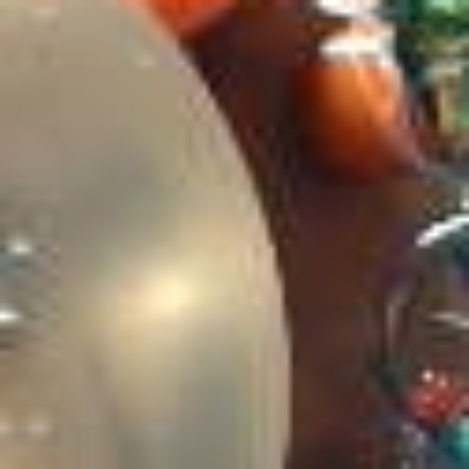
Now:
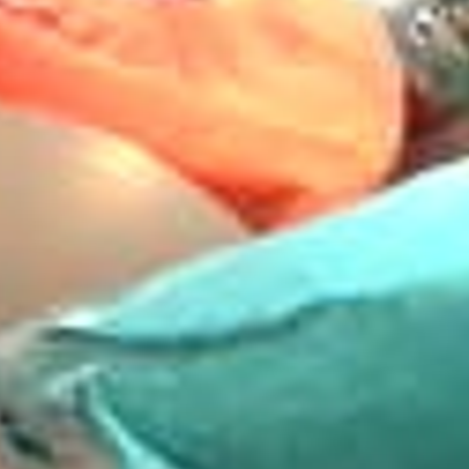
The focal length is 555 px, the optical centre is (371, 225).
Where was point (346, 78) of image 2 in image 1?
out of view
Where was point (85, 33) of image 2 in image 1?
out of view
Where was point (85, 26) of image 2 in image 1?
out of view
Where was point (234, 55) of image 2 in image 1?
out of view
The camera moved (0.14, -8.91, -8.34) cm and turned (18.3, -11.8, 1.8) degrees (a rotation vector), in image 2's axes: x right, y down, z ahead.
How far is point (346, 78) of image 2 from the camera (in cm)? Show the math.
Match in image 1: out of view, so can't triangulate
Depth by eye ≈ 222.1 cm
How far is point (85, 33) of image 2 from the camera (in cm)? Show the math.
Match in image 1: out of view, so can't triangulate
Depth by eye ≈ 127.1 cm
